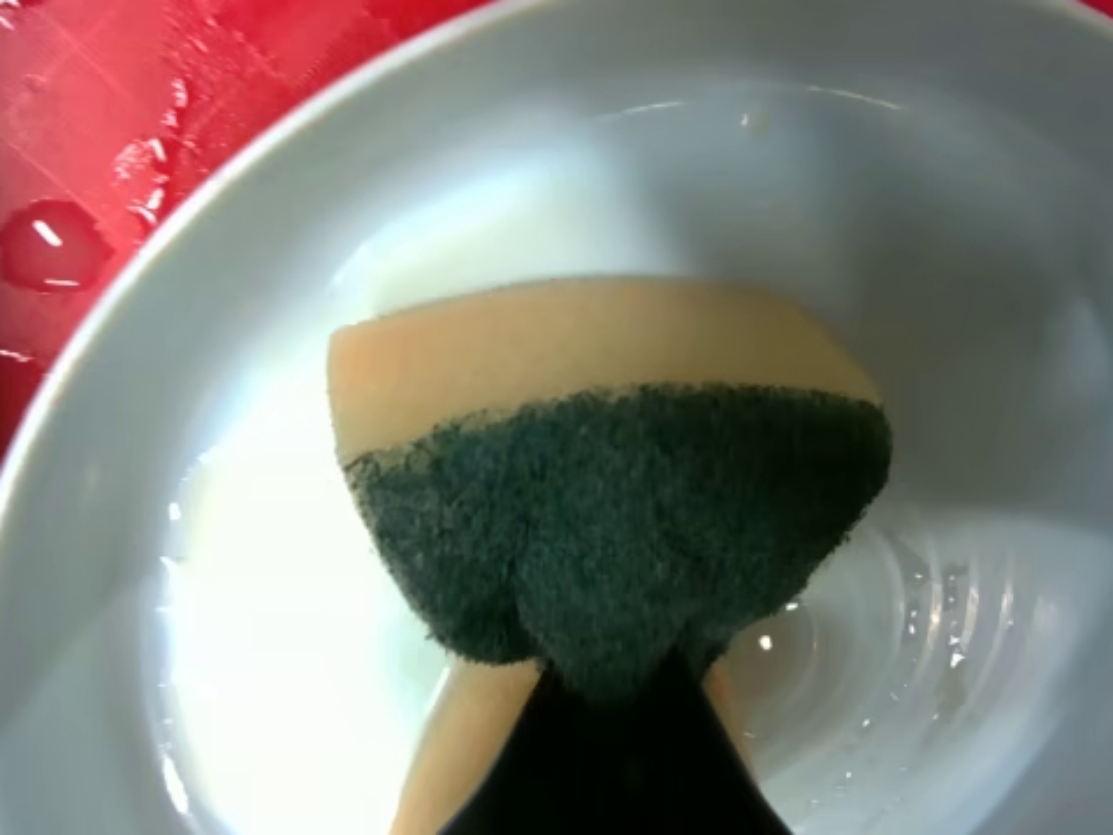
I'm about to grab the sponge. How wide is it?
Roughly 5.5 centimetres.
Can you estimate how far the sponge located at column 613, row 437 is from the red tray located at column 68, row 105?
Roughly 6.7 centimetres.
